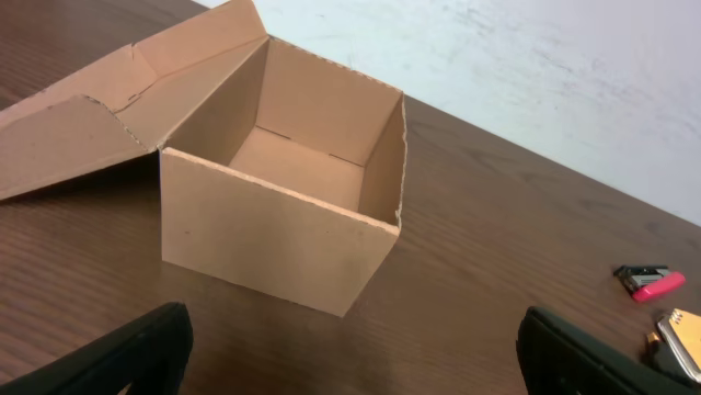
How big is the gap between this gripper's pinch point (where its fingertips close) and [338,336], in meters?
0.170

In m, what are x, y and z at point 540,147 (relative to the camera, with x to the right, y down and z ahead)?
(0.329, -0.089, 0.621)

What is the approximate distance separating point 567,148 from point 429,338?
0.500 metres

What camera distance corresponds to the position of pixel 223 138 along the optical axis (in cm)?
28.6

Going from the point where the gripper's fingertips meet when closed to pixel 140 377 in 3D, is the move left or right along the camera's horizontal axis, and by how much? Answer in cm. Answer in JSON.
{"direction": "left", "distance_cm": 4.6}

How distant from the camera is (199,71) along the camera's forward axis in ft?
1.000

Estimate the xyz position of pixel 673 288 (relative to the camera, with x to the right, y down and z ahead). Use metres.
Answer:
(0.393, 0.110, 0.433)

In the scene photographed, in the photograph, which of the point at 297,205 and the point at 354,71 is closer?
the point at 297,205

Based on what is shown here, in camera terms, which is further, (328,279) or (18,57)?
(18,57)

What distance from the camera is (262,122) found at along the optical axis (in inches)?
14.85

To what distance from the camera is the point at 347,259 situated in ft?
0.709

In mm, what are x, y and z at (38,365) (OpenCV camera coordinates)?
(-161, 86, 181)

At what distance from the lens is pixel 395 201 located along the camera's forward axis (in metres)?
0.226

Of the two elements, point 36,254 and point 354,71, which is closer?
point 36,254

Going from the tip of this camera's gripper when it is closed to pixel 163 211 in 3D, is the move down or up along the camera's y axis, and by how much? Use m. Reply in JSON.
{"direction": "up", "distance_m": 0.026}

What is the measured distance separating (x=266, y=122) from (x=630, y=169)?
2.072 ft

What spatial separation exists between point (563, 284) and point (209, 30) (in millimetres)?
445

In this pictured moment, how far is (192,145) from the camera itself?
0.735ft

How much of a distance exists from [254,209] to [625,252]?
0.530m

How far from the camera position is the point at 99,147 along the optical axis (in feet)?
0.597

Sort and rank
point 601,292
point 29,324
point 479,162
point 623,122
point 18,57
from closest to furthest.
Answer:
point 29,324, point 18,57, point 601,292, point 479,162, point 623,122

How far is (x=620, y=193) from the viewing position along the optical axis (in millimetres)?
642

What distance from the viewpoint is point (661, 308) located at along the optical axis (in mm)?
426

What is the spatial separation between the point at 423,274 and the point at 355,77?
19.3cm

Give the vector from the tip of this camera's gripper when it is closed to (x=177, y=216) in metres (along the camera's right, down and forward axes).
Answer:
(-0.103, -0.023, 0.116)

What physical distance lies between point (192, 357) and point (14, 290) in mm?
106

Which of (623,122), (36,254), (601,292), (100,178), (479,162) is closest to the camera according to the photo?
(36,254)
